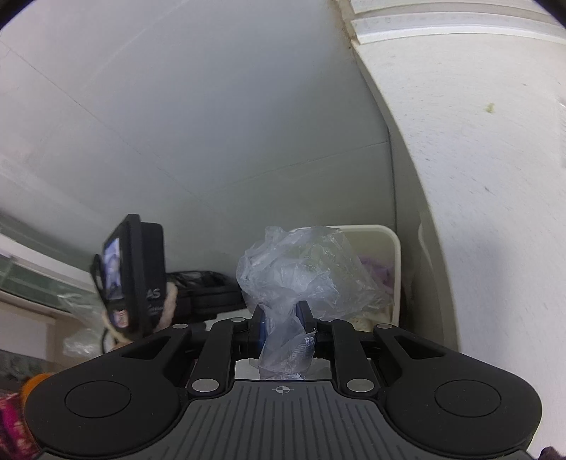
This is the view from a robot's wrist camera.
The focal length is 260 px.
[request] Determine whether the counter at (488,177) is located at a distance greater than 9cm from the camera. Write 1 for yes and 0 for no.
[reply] 1
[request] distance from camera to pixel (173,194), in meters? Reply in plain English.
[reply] The distance between the lens and pixel (173,194) is 0.434m.
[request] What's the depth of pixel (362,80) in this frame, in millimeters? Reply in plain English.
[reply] The distance between the lens and pixel (362,80) is 250mm.
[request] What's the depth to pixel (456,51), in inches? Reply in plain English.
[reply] In camera coordinates, pixel (456,51) has a depth of 6.5in.
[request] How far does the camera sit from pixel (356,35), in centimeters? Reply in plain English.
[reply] From the lens, pixel (356,35) is about 19.6cm away.
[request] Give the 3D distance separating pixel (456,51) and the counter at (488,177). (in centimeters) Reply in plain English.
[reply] Between pixel (456,51) and the counter at (488,177), the distance is 15.9cm.
